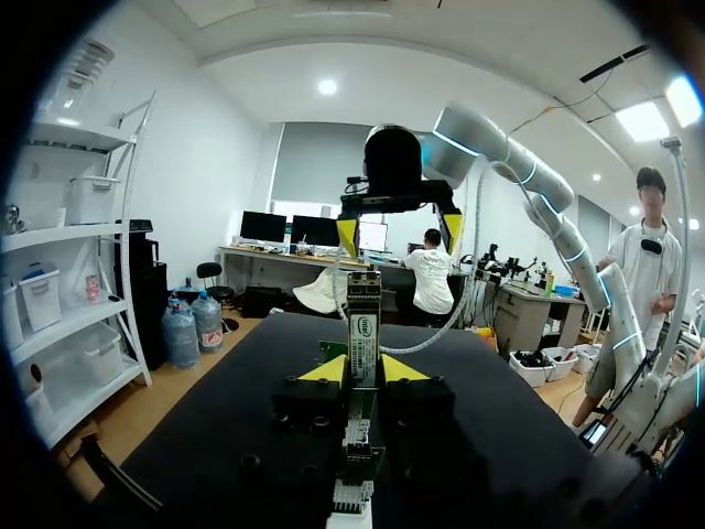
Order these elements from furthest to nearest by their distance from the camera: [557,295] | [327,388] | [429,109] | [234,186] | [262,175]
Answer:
[262,175] → [234,186] → [429,109] → [557,295] → [327,388]

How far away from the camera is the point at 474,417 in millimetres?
314

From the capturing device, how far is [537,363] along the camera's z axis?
141.4 centimetres

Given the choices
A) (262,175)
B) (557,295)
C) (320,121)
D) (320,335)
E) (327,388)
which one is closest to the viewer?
(327,388)

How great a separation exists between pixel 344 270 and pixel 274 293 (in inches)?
37.02

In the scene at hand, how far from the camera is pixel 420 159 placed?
251mm

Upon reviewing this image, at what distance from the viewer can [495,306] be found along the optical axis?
2009 mm

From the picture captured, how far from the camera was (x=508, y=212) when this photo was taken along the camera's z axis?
9.399ft

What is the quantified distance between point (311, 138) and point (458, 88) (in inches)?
83.68

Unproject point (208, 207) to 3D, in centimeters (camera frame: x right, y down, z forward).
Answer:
(-165.1, -66.1, 202.4)

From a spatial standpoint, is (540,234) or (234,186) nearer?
(234,186)

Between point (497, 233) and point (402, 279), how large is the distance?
1621 mm

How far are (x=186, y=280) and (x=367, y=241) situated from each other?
6.905 feet

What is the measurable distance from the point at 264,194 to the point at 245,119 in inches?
45.06

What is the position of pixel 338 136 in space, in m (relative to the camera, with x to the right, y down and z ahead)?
(-0.339, -1.864, 2.852)

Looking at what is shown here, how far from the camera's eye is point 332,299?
2132mm

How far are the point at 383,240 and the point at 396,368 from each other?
280.9cm

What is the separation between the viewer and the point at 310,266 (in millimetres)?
2992

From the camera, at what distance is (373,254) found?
9.164 ft

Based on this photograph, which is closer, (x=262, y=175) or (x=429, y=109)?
(x=429, y=109)

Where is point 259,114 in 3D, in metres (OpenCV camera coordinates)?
(-1.401, -2.103, 2.391)

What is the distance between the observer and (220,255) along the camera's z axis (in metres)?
2.40

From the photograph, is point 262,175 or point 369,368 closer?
point 369,368
